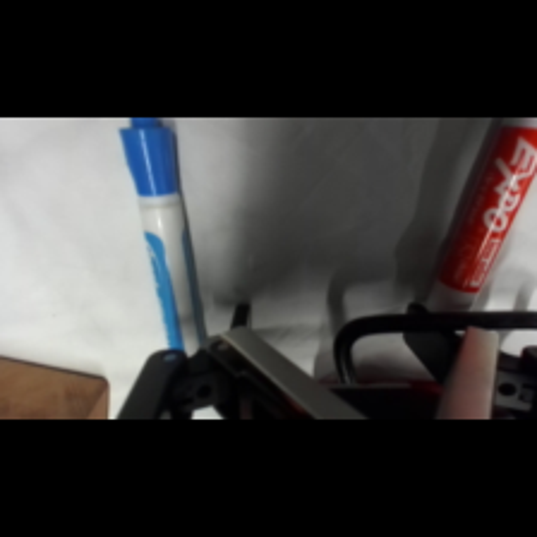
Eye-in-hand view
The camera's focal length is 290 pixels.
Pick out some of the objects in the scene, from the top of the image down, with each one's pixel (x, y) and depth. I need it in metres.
1. blue marker: [149, 145]; 0.107 m
2. red marker: [509, 173]; 0.114 m
3. brown wooden board: [27, 391]; 0.158 m

